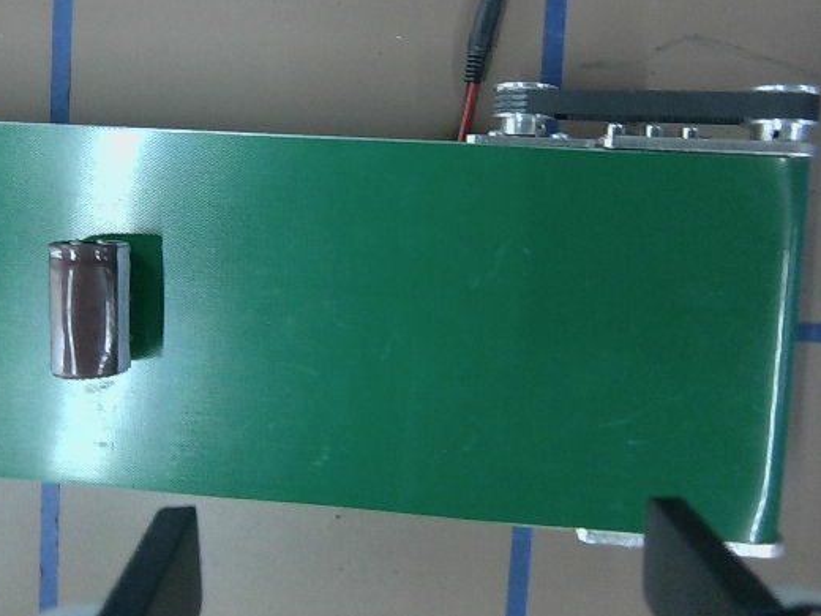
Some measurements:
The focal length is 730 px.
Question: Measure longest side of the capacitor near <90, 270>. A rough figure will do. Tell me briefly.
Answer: 2 inches.

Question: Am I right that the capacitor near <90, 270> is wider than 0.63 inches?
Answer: Yes.

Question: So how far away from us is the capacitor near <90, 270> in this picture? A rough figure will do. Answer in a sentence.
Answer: I'd estimate 11 inches.

